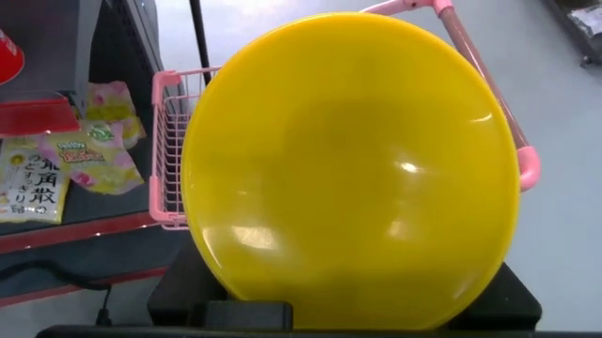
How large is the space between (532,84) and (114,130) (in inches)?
92.16

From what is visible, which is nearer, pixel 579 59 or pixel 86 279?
pixel 86 279

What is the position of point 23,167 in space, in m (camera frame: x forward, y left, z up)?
(0.669, 0.601, 0.010)

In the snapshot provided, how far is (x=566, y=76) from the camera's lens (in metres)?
2.030

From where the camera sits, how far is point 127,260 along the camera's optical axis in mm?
1032

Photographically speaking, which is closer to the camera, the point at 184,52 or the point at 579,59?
the point at 184,52

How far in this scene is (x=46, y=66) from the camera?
335 millimetres

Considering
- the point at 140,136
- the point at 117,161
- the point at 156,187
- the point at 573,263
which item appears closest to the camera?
the point at 156,187

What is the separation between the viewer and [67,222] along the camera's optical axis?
26.33 inches

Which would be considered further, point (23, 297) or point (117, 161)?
point (23, 297)

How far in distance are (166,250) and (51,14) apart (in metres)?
0.847

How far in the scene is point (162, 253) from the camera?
1.054m

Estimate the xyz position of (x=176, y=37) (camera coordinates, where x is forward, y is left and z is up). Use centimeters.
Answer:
(154.7, 62.2, 68.4)

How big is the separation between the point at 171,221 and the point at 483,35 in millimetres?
2328

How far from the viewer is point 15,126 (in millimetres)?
322

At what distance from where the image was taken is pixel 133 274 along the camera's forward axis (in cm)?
105.2

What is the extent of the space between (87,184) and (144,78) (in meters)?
0.267

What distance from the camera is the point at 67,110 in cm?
32.6

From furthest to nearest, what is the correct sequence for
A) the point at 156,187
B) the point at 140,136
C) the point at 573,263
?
the point at 573,263
the point at 140,136
the point at 156,187

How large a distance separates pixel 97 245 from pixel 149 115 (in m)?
0.546

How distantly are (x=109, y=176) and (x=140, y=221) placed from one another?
129 millimetres

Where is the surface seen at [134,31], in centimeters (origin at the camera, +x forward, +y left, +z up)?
(62.1, 33.6, 28.7)

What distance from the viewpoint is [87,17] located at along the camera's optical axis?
0.399m
